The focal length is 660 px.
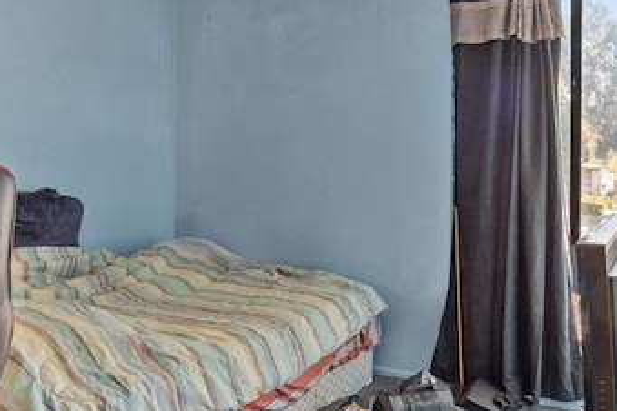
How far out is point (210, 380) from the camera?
97.7 inches

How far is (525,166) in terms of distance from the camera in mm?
3123

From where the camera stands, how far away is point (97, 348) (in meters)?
2.40

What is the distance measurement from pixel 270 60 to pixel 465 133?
134 cm

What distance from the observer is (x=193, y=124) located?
4.32m

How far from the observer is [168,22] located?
4272mm

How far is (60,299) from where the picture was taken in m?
3.08

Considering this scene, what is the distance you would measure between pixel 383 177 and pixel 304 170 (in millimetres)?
513

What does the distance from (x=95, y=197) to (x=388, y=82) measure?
1.76 metres

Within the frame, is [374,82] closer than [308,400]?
No

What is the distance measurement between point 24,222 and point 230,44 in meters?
1.61

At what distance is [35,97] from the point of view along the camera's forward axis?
3510mm

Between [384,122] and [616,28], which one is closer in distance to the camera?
[616,28]

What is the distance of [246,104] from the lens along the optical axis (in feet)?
13.5

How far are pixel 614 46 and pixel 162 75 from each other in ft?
8.92

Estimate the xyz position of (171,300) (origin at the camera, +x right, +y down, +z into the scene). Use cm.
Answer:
(-64, 45, 330)

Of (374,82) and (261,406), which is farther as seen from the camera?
(374,82)

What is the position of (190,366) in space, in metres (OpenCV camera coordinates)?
(-0.41, 0.57, 2.47)

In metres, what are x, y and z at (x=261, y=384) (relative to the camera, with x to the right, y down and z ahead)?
(-0.17, 0.69, 2.67)

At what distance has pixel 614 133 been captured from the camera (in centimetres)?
307

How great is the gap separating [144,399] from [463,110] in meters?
2.04
